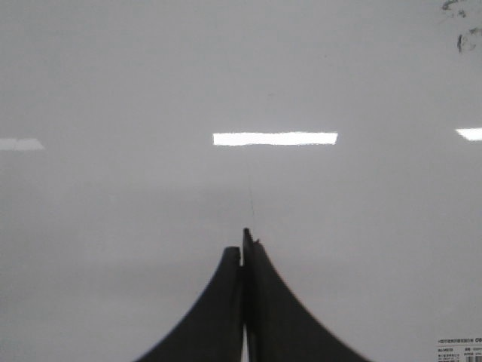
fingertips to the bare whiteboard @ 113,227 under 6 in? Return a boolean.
False
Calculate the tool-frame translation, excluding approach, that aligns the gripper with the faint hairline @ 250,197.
0.2 in to the right; 2.1 in down
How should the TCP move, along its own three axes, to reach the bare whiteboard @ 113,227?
4.3 in to the left; 3.2 in down; 6.9 in forward
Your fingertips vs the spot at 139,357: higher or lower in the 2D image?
Higher
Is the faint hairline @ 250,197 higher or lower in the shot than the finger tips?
Higher
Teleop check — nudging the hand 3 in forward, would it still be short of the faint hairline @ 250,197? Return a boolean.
True
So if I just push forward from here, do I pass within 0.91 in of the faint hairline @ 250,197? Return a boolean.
False
